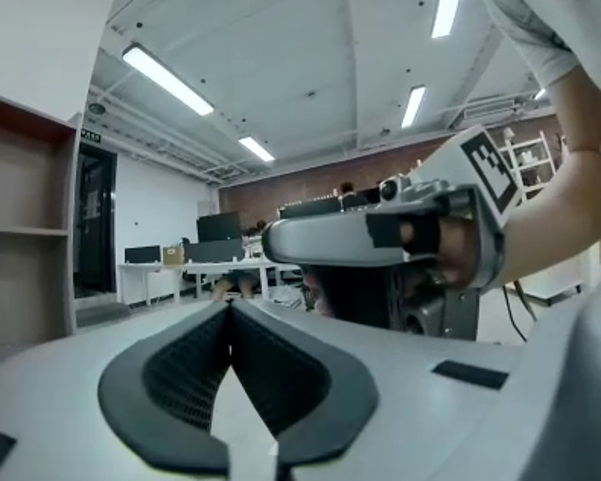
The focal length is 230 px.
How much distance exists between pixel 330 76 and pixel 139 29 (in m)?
2.277

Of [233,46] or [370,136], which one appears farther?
[370,136]

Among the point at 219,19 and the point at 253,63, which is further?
the point at 253,63

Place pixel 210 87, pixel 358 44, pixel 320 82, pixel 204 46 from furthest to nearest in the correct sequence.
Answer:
pixel 320 82 > pixel 210 87 > pixel 358 44 > pixel 204 46

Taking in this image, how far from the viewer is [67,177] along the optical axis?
0.370m

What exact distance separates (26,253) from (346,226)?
0.720 m

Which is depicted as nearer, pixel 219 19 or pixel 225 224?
pixel 219 19

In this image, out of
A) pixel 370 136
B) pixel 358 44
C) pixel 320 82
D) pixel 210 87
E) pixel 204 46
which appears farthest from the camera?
pixel 370 136

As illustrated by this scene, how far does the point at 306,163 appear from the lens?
468.1 centimetres

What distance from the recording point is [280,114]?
10.434ft

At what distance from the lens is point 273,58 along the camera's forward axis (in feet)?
6.569

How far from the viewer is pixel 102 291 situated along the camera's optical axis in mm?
2565

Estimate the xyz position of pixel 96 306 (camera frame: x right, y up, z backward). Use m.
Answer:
(-2.552, -1.018, -2.243)

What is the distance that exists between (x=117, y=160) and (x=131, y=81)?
170.2cm

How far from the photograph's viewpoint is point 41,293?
0.363 metres

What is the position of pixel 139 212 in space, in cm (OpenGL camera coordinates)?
(-265.7, 39.6, -317.5)

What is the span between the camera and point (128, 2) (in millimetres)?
820

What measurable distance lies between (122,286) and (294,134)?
3843 mm

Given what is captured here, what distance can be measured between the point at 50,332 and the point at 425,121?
18.837 feet

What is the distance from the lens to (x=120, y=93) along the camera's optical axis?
1.728 meters

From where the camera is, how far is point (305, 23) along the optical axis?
162.6 centimetres

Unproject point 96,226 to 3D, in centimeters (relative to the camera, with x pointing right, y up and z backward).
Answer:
(-306.6, 9.9, -261.6)

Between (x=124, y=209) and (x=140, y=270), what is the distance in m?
1.036
